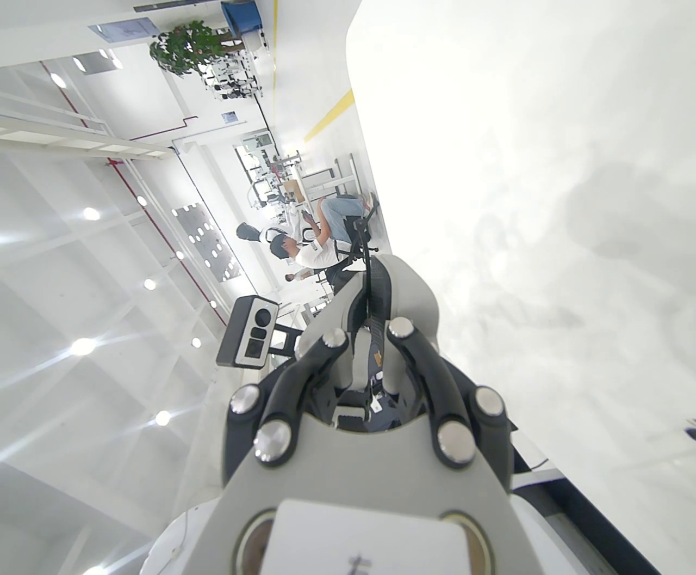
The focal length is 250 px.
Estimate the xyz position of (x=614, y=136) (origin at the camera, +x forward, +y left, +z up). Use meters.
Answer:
(0.138, -0.140, 0.075)

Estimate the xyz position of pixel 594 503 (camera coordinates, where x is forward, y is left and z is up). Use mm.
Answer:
(260, -244, -253)

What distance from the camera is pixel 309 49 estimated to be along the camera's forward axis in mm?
2509

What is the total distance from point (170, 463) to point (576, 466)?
5802 millimetres

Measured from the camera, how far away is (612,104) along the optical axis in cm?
13.4

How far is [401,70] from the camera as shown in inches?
11.57

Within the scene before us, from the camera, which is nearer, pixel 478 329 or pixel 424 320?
pixel 424 320

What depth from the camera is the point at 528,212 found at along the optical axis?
20.5 centimetres

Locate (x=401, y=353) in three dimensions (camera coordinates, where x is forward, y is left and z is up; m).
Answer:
(0.083, -0.011, -0.029)

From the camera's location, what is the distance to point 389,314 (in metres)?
0.099

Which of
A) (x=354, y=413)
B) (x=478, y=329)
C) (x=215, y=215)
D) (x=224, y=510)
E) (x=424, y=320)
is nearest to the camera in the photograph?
(x=224, y=510)

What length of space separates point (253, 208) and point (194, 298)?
2600 mm

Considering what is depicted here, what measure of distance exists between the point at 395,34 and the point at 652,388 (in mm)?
407

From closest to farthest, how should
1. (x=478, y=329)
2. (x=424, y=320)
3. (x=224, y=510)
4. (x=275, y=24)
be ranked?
(x=224, y=510)
(x=424, y=320)
(x=478, y=329)
(x=275, y=24)

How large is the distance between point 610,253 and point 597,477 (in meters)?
0.245

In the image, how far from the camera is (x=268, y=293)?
20.620 feet

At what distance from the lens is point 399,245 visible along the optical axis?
0.512 meters

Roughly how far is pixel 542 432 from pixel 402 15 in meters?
0.505

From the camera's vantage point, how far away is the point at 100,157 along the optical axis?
194.88 inches

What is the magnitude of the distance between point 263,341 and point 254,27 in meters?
5.592

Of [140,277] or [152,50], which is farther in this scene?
[140,277]

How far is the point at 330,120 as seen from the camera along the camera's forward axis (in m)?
2.698

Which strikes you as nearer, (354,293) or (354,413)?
(354,293)
